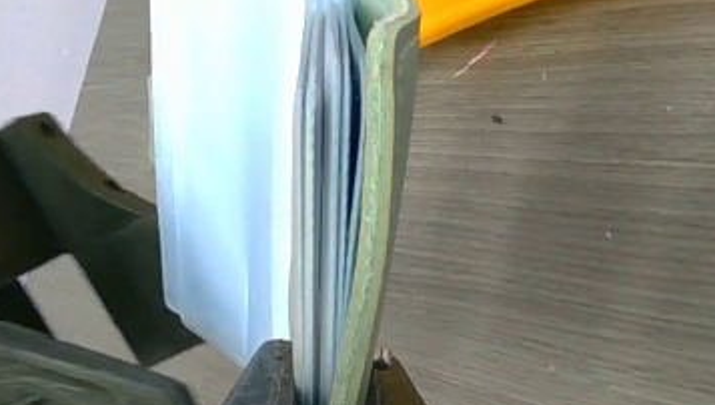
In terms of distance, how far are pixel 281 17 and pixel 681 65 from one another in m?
0.200

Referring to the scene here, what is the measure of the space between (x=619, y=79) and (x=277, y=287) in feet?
0.656

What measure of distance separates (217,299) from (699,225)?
0.174 metres

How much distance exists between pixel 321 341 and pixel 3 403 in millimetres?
120

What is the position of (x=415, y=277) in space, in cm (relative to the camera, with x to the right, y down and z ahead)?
(2.6, 3.4, 38.2)

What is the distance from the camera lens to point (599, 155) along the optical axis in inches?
13.03

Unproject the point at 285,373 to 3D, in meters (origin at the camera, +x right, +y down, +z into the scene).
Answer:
(-0.011, 0.026, 0.129)

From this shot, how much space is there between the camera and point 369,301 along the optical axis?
11.1cm

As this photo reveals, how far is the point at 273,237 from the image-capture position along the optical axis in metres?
0.182

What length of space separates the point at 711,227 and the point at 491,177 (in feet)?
0.329

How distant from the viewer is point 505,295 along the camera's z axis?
0.343 meters

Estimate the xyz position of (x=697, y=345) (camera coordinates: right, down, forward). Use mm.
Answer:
(112, 47, 281)

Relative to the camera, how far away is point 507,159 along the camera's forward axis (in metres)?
0.363

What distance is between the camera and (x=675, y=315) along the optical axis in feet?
0.950

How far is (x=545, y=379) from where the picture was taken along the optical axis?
0.319m

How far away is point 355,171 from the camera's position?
114 mm

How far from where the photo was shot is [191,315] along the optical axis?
8.52 inches
